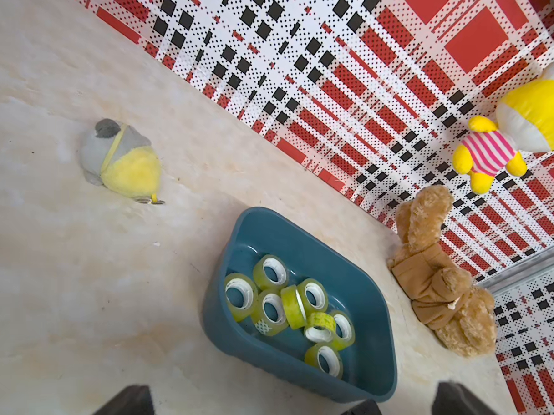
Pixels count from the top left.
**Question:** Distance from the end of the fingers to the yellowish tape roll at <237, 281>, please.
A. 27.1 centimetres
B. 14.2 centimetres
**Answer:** A. 27.1 centimetres

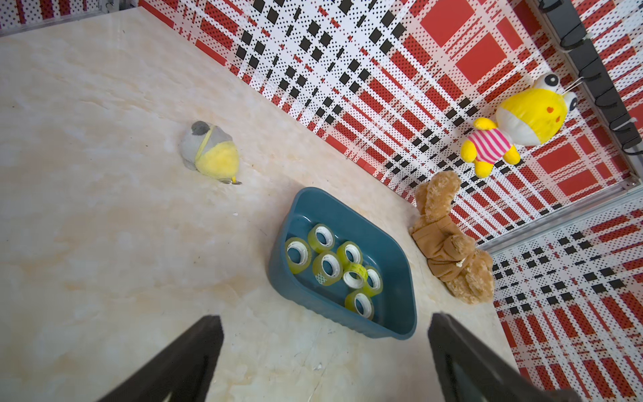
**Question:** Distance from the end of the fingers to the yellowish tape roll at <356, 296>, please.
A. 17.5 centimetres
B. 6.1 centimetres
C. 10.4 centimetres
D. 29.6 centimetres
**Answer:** D. 29.6 centimetres

